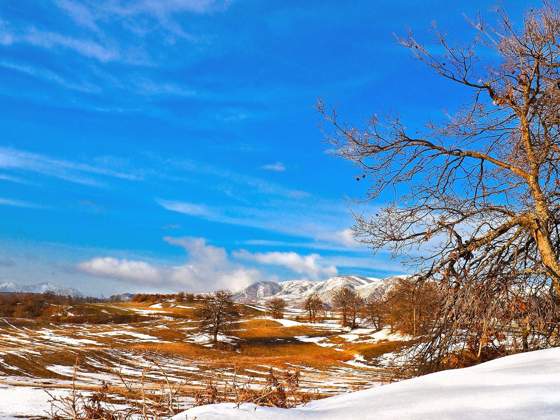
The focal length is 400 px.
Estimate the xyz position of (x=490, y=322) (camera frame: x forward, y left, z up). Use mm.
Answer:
(7406, -3760, -2011)

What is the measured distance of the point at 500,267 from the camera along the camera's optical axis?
7684 mm

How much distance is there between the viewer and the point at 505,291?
7230 millimetres

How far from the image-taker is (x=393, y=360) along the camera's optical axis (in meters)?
8.71

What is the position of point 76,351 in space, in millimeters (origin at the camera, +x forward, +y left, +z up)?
(41899, 21716, -15088)

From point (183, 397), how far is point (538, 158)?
17.2 m

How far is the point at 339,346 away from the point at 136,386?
42.5 meters

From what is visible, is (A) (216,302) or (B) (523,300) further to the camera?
(A) (216,302)

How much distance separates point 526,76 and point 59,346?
55166 mm

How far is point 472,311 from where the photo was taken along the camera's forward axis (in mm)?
7346

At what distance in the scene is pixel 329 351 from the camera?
200 ft

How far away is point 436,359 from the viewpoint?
766cm

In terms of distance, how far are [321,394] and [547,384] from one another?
1638cm

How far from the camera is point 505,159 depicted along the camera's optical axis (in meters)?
8.18

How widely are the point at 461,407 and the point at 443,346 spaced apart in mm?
5184

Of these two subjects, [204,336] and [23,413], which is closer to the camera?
[23,413]

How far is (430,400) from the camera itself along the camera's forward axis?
3.28 meters

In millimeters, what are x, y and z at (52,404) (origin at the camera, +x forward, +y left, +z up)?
(4678, 2715, -2318)

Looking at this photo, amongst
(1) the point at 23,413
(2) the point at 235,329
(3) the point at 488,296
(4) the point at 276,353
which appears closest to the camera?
(3) the point at 488,296

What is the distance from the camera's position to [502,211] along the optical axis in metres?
7.82

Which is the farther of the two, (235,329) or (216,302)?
(235,329)

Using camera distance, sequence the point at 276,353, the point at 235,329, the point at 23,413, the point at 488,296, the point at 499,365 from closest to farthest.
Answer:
the point at 499,365 < the point at 488,296 < the point at 23,413 < the point at 276,353 < the point at 235,329

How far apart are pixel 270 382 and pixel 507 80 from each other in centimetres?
696
